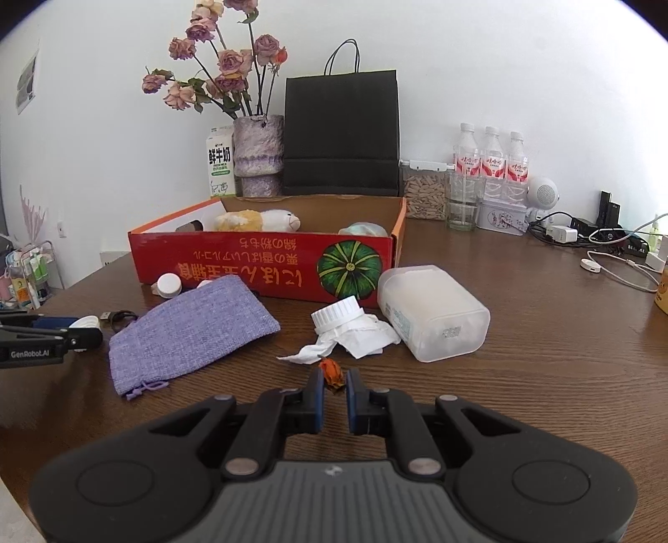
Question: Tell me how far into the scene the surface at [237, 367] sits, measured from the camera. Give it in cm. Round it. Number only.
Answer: 22

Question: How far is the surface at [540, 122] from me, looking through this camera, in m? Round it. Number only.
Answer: 0.54

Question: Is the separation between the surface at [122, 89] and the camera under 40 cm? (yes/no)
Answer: No.

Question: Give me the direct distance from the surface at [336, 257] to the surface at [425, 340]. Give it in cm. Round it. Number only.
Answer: 11

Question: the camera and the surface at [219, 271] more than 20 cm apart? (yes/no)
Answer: Yes.

